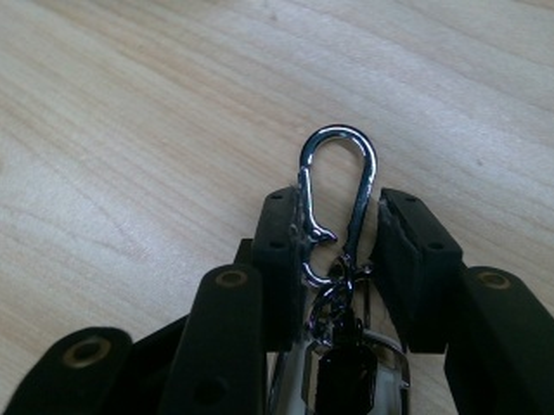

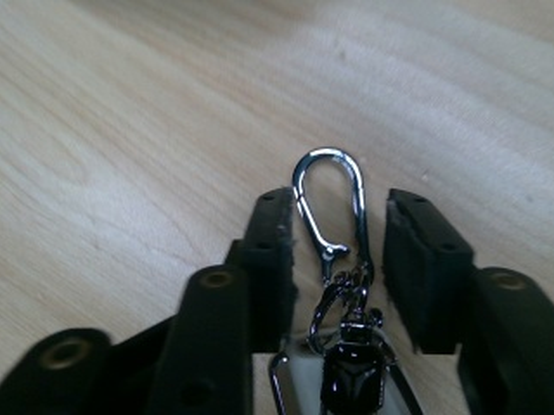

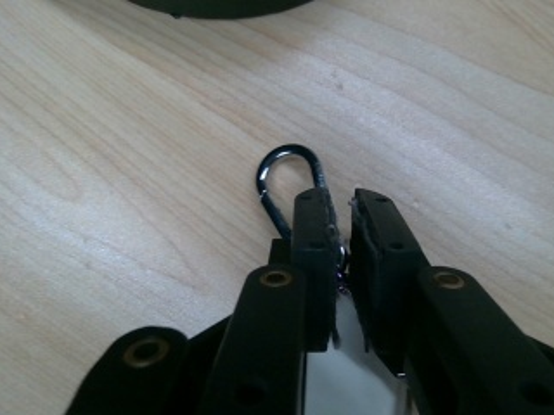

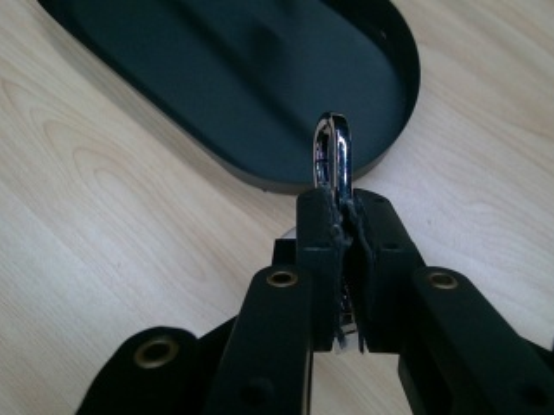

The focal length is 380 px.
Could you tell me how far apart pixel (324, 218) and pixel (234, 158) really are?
17.0 centimetres
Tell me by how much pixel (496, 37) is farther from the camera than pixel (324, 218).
17.5 centimetres
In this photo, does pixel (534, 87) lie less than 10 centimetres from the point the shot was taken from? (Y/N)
N
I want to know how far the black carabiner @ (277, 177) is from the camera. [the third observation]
12.4 centimetres
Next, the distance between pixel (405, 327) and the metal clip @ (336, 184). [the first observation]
4.7 centimetres
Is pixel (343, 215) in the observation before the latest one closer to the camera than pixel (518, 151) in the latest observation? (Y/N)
Y
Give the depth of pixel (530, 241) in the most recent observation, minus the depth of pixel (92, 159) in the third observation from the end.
10.2 centimetres
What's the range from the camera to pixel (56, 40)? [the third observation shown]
12.9 centimetres
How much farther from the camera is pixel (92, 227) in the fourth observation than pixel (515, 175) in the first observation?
14.5 centimetres
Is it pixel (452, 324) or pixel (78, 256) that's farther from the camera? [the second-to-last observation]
pixel (78, 256)
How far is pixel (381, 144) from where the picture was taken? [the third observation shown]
12.3 centimetres
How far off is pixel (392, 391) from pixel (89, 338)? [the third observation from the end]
7.0 centimetres
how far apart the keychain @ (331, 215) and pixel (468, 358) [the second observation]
5.9 centimetres
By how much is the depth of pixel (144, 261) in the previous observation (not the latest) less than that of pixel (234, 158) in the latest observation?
12.8 centimetres
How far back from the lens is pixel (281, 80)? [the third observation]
12.6 centimetres
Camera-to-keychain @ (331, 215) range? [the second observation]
11.7 centimetres
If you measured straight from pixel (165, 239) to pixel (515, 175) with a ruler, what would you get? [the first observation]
10.5 centimetres
